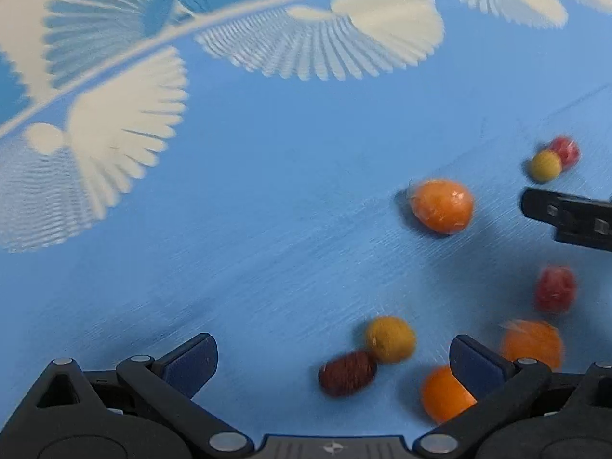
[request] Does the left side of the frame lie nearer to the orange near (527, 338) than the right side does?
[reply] no
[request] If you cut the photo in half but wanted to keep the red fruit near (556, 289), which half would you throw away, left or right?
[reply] left
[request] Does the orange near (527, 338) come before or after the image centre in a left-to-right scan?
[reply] after
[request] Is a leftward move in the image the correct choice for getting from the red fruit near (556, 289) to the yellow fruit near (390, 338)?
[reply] yes
